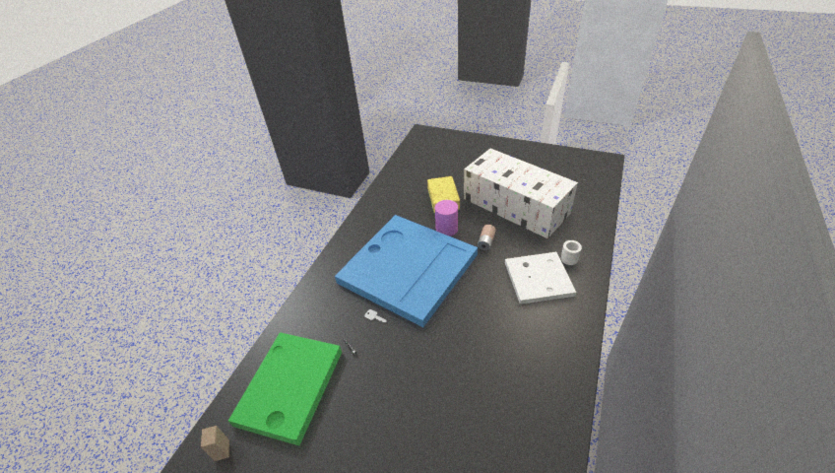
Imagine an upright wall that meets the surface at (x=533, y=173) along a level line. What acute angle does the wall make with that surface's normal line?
0°

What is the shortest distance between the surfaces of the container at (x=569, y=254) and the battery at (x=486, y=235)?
0.134 metres

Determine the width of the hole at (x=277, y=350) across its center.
0.017 metres

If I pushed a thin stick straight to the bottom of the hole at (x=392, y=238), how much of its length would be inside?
0.006 metres

